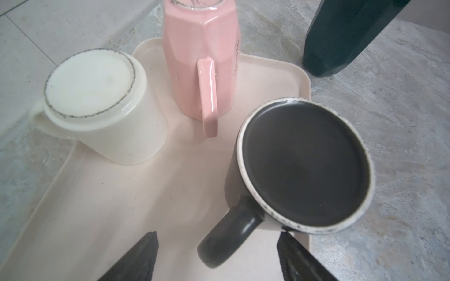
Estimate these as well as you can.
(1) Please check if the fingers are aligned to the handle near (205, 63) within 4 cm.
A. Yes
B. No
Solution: B
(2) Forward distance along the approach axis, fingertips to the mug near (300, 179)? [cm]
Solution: 0.8 cm
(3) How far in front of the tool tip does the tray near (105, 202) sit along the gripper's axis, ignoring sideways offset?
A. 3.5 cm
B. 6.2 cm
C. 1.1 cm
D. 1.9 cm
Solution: B
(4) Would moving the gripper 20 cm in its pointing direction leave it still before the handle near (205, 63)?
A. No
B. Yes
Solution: A
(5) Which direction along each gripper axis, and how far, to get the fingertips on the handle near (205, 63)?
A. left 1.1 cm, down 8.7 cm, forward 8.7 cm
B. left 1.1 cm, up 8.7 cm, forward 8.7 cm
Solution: B
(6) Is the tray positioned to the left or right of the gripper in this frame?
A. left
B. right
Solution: A
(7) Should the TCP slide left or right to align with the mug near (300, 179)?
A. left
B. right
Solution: B
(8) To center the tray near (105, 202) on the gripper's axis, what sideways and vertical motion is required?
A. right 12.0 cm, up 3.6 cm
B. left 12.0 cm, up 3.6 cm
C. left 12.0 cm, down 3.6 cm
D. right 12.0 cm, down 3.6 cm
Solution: C
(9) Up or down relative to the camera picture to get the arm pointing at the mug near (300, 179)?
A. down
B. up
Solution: B
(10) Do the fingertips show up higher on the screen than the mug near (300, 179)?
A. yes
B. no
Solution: B
